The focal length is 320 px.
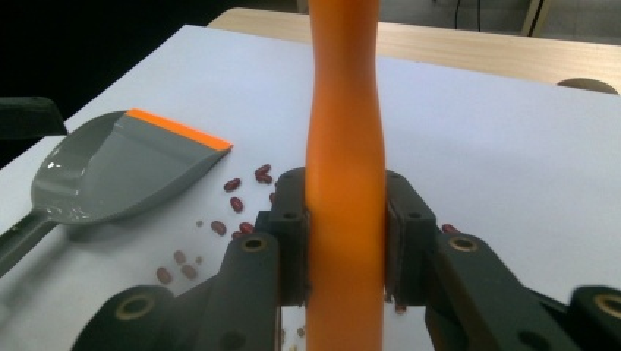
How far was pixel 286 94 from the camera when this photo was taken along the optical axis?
0.36 meters

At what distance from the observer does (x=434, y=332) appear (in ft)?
0.23

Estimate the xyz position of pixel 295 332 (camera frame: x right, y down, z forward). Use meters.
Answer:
(-0.010, 0.103, 0.206)

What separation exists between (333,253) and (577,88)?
1.134ft

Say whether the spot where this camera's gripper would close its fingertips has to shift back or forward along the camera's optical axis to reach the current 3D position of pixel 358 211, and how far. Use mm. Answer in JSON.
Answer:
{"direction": "back", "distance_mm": 29}

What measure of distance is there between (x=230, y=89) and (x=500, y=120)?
11.46 inches

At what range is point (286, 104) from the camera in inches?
13.69

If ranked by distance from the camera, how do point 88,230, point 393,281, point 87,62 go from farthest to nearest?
point 87,62, point 88,230, point 393,281

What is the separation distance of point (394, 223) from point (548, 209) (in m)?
0.20

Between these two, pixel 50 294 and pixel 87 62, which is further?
pixel 87 62

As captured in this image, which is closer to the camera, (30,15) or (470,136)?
(470,136)

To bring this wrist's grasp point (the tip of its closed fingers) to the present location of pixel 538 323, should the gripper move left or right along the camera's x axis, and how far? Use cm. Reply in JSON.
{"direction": "right", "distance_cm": 2.6}

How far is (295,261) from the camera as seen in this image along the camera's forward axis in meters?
0.08

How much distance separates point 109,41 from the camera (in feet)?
2.46

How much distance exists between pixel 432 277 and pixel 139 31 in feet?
3.13

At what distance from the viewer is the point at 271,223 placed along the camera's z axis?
0.08m

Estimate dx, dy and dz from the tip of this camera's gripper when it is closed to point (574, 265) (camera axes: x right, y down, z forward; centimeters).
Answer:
(15.4, 5.0, 8.2)

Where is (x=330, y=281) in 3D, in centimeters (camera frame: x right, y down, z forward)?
(0.5, 2.8, 8.3)

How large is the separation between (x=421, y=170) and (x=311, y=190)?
195mm

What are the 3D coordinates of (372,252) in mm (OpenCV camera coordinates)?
(17, 21, 84)

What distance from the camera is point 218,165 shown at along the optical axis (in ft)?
1.03

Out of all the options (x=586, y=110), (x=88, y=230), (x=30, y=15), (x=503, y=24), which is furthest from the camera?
(x=503, y=24)

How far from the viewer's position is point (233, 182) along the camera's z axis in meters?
0.29

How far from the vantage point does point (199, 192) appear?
0.30 m

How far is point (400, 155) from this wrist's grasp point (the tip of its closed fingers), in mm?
177

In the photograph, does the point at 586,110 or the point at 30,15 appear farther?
the point at 30,15

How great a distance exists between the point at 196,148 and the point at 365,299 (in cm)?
28.4
